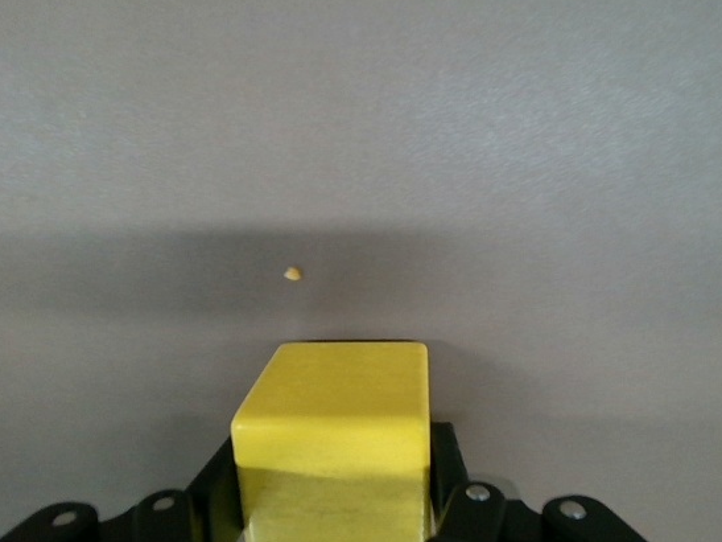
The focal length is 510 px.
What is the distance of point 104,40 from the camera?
0.170m

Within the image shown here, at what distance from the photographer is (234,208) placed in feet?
0.568

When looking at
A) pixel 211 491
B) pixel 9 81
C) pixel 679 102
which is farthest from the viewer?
pixel 9 81

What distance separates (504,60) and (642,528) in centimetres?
16.4

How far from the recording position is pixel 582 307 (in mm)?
165

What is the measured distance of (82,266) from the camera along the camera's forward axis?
0.598 ft

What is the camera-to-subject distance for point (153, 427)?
0.618 feet

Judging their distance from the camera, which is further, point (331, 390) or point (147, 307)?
point (147, 307)

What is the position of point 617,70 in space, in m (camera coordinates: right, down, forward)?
(0.079, -0.062, 0.154)

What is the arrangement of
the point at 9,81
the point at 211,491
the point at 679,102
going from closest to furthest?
1. the point at 211,491
2. the point at 679,102
3. the point at 9,81

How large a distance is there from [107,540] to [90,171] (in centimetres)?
12.0

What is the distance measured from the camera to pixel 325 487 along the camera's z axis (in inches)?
5.04

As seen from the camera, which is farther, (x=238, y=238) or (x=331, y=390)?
(x=238, y=238)

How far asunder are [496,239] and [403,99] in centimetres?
5.4

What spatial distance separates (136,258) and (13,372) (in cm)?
6.6

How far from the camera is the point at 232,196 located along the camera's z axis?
0.566 feet

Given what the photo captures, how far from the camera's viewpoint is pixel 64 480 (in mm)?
196

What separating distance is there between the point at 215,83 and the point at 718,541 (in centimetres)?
23.0

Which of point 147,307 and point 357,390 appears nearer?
point 357,390

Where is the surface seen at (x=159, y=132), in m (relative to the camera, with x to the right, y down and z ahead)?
(-0.068, -0.046, 0.172)

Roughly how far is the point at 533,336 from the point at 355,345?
5.9 cm

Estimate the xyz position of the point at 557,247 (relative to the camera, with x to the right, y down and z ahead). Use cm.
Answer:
(6.4, -0.8, 16.3)

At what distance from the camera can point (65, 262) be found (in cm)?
18.3
